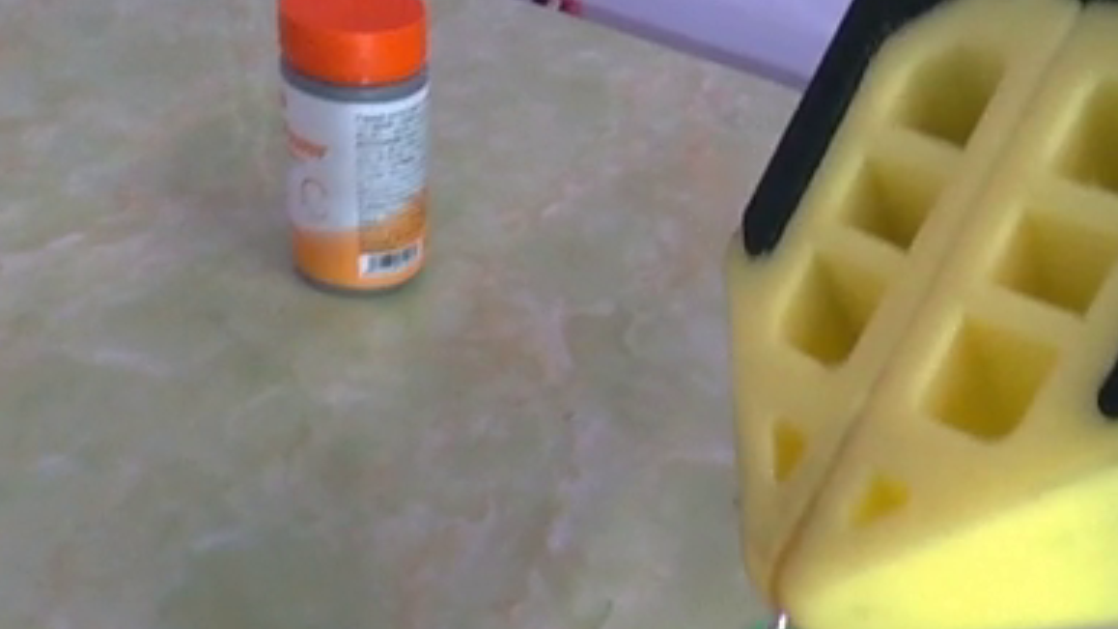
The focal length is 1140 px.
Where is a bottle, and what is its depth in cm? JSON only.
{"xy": [351, 30], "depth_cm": 38.7}
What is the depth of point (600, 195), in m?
0.54
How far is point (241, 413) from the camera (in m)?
0.40
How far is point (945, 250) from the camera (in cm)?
10.7
